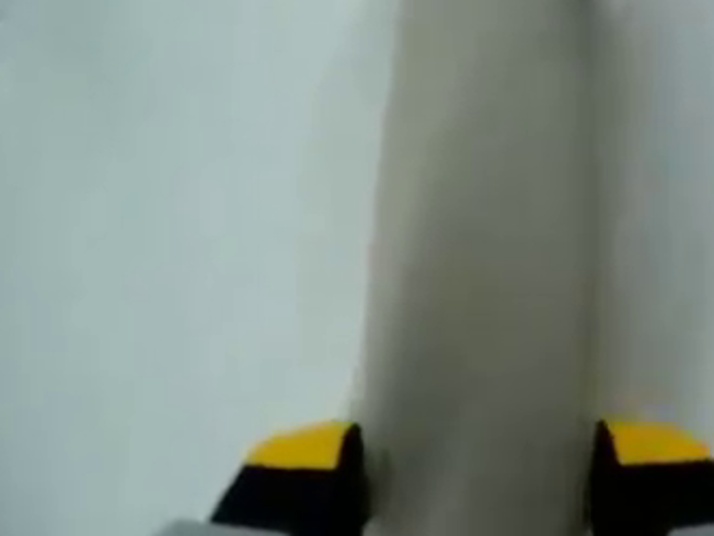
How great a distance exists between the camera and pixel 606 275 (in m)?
0.12

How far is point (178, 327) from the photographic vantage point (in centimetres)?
15.1

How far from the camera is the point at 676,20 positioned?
0.12m

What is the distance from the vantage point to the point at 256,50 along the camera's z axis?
0.532ft

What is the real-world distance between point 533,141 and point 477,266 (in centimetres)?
3.4

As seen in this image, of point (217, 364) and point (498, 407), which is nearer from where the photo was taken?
point (498, 407)

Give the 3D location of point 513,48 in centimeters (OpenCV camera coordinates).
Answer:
(3.9, -5.8, 10.3)

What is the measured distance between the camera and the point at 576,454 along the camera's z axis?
88 millimetres

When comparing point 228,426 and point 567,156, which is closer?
point 567,156

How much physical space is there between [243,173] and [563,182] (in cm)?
10.6

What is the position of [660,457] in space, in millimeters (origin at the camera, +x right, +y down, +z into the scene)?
(57, 40, 70)

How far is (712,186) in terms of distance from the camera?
0.11m

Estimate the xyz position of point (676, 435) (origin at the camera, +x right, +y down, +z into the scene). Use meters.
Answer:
(0.065, 0.039, 0.075)

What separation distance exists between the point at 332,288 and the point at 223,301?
1.54 inches

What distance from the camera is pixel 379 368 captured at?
105 mm

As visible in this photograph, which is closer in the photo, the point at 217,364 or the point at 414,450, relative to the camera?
the point at 414,450

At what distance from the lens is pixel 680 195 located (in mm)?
112

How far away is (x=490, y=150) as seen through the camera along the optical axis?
0.10 m

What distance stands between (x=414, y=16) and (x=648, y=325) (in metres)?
0.12

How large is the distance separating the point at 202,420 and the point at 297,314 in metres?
0.05
